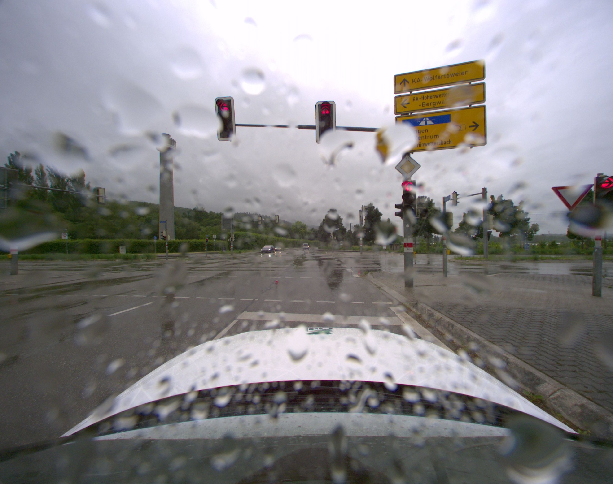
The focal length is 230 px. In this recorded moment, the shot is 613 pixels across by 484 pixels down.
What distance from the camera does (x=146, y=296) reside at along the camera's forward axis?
702 centimetres

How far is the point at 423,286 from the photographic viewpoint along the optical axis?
24.7 ft

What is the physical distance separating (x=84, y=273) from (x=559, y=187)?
2223 centimetres

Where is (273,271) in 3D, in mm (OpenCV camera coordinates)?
(-2046, 1650, 12479)

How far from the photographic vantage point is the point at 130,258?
25637 millimetres

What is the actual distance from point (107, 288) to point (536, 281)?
15.7 m

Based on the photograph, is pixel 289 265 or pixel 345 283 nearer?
pixel 345 283

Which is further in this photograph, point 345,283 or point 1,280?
point 1,280

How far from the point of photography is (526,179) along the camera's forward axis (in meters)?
7.15

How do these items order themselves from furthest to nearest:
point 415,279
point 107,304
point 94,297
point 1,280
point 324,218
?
point 324,218 → point 1,280 → point 415,279 → point 94,297 → point 107,304

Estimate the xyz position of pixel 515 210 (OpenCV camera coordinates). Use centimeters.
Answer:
(3061, -445, 3427)

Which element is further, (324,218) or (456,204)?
(324,218)

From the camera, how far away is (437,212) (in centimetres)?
3791

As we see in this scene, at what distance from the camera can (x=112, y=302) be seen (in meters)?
6.20

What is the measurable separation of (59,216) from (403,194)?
116 meters

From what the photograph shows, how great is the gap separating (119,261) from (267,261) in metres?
18.7

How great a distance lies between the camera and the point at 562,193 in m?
6.71

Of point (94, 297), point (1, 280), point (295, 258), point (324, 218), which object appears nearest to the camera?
point (94, 297)

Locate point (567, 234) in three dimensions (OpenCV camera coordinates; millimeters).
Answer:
(51984, -1175, 46466)

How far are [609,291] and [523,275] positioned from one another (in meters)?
2.55

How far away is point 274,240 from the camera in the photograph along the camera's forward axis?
7402 centimetres

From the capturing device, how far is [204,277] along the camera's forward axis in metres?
10.7

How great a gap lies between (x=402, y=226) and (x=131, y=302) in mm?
8316
